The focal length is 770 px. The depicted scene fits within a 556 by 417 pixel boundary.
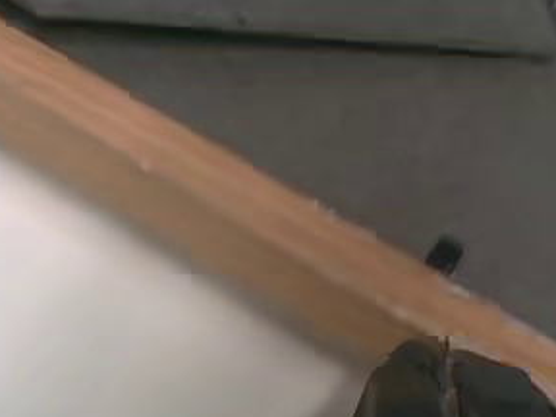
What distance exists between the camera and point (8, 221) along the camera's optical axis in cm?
12.9

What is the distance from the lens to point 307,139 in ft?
0.36

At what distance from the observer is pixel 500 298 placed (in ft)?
0.33

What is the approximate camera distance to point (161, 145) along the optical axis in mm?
107

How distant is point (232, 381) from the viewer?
0.381 ft

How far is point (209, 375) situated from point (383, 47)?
0.06 metres

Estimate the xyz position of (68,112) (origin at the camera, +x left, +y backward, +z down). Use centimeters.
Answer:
(2.8, -10.9, -1.2)

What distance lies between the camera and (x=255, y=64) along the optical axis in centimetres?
11.7

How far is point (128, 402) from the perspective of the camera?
0.370ft

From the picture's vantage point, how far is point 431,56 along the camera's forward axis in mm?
124

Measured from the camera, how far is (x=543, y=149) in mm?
117

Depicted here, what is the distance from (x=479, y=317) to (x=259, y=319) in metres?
0.04

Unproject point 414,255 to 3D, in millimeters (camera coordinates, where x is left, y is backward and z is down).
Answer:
(-18, -103, 6)

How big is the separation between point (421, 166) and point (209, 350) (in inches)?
1.68

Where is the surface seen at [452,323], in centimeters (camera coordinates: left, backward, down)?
(-2.3, -9.8, 1.5)

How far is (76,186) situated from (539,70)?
7.6cm

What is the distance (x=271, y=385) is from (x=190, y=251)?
0.077 feet
